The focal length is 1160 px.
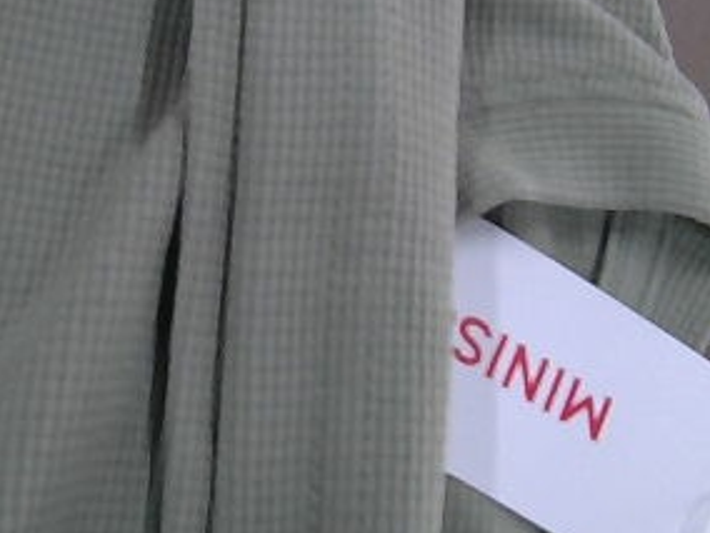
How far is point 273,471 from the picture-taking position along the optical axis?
0.150m

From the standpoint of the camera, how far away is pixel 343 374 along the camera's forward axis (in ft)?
0.497

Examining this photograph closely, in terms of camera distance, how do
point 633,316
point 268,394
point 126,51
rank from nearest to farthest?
point 268,394, point 126,51, point 633,316

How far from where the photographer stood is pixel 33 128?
0.164m

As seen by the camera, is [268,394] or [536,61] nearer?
[268,394]

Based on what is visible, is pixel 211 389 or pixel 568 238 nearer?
pixel 211 389

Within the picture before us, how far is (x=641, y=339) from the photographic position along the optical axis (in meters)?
0.201

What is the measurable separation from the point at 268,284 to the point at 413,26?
0.044m

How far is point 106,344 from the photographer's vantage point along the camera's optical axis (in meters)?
0.156

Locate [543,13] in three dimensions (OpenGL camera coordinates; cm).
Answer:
(3.2, 4.4, -20.7)

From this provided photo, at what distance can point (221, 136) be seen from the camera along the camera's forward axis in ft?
0.544

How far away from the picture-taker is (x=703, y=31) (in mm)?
228

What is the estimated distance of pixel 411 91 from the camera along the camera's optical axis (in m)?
0.164

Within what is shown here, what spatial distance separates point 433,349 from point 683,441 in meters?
0.067

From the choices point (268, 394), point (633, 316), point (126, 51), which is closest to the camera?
point (268, 394)

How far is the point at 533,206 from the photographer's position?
20.0 cm

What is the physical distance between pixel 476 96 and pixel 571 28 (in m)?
0.022

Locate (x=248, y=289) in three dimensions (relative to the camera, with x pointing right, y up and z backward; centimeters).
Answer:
(-1.4, -0.3, -15.6)

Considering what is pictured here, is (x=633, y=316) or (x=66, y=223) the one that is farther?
(x=633, y=316)

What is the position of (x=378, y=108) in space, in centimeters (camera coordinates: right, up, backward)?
(0.3, 2.1, -16.0)

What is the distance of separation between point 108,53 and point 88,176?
0.020 meters

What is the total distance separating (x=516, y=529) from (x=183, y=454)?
0.190ft

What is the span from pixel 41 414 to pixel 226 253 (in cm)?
3.4
